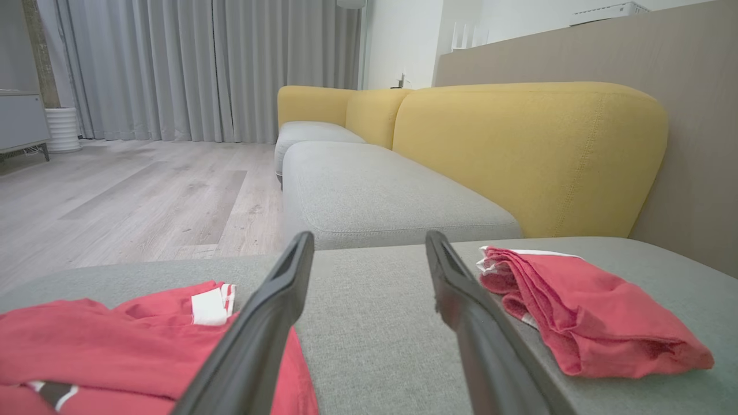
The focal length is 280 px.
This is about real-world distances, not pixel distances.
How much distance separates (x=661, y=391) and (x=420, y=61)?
2.12 metres

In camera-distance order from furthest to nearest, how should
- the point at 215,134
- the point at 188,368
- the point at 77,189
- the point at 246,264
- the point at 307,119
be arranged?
the point at 215,134 > the point at 307,119 > the point at 77,189 > the point at 246,264 > the point at 188,368

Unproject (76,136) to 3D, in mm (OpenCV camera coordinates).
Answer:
(-2541, -734, 2310)

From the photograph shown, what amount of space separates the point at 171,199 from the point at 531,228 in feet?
5.62

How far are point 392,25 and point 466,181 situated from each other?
2.06 m

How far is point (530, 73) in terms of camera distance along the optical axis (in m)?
1.09

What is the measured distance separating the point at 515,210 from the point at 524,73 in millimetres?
693

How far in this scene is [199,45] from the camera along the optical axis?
2.86 meters

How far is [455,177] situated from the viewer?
41.33 inches

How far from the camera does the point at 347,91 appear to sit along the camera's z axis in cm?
272.9

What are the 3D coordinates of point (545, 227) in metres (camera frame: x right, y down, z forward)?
(0.447, 0.017, 0.710)

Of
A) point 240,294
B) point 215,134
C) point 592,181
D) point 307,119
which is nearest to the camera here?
point 240,294

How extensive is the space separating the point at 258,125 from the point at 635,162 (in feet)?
11.40

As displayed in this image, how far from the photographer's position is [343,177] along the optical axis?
809 mm

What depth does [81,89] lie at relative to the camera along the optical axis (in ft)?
8.77

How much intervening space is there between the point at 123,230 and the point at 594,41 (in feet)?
6.12

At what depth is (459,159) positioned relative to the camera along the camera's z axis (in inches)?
40.63

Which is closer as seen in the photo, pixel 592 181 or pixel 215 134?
pixel 592 181

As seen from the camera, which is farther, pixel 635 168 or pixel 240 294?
pixel 635 168

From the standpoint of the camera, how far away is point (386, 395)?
0.20 m

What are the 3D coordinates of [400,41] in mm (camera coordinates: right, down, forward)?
(248, -1432, 2217)

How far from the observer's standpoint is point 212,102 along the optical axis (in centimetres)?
309.4

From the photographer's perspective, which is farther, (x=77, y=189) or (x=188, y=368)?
(x=77, y=189)
